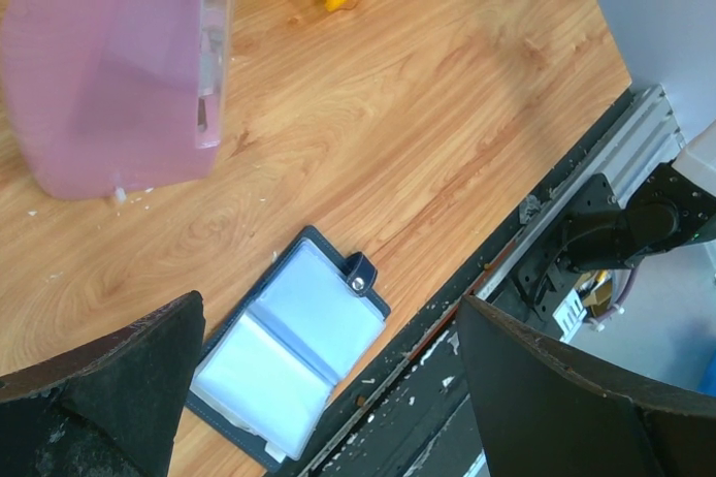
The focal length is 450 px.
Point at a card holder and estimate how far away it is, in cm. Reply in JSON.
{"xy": [288, 345], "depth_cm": 32.6}
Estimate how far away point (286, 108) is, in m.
0.349
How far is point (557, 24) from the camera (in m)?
0.515
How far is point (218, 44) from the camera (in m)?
0.165
